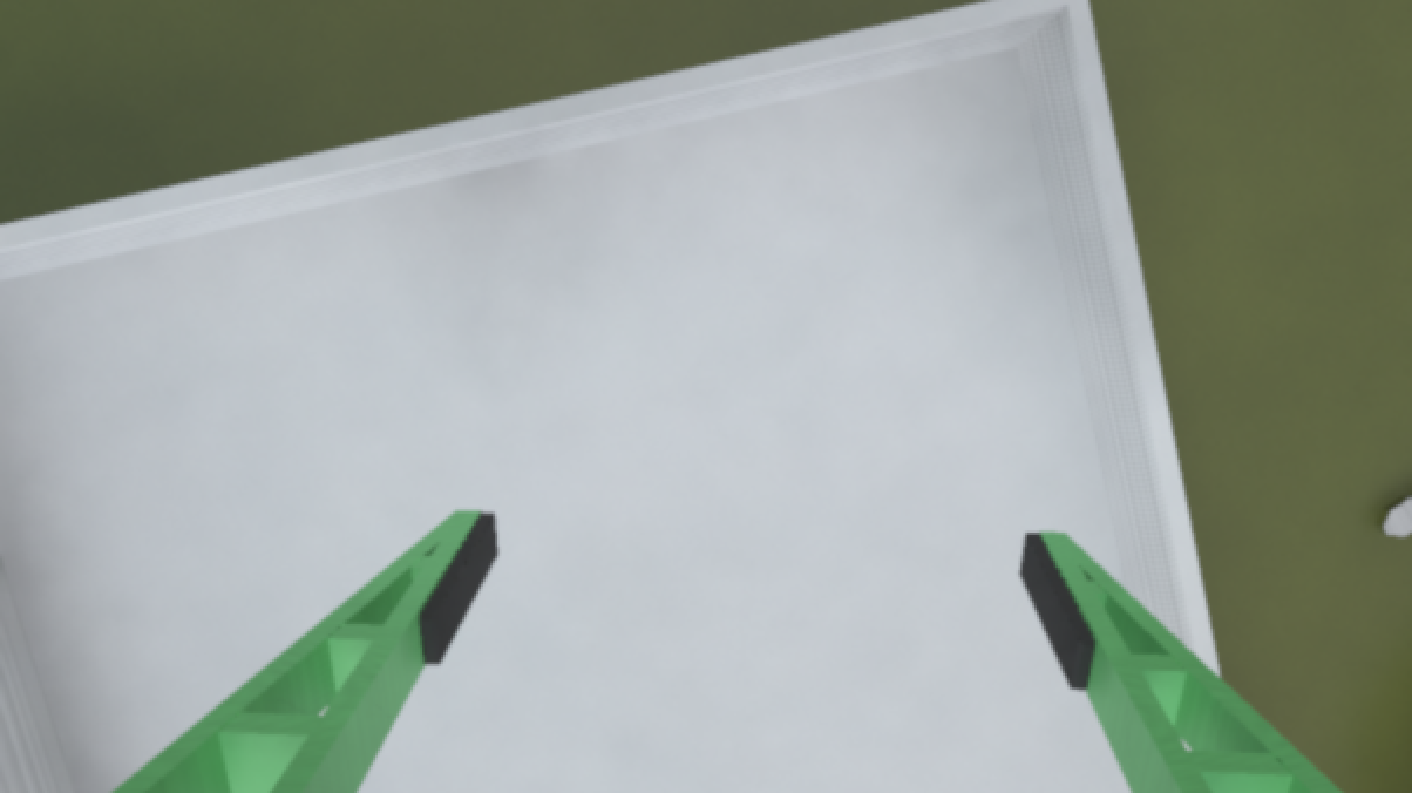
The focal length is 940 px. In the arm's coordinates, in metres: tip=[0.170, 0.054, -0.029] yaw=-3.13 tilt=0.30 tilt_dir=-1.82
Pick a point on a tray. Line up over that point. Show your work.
Tray: pixel (662, 446)
Going straight down, the gripper lands at: (746, 502)
Gap right in the picture ≈ -0.017 m
Gap up in the picture ≈ 0.011 m
Picture right, in the arm's axes = (cos(yaw), sin(yaw)) = (cos(-3.13), sin(-3.13)) = (-1.000, -0.012)
Picture up, in the arm's axes = (-sin(yaw), cos(yaw)) = (0.012, -1.000)
Move = gap right × picture right + gap up × picture up = -0.017 × (-1.000, -0.012) + 0.011 × (0.012, -1.000) = (0.017, -0.011) m
Target = tip + move = (0.170, 0.054) + (0.017, -0.011) = (0.187, 0.043) m
Distance to move = √(0.017² + (-0.011)²) = 0.02025 m
Lined up before the move (within 0.02 m)? 0.02025 ≥ 0.02, so no
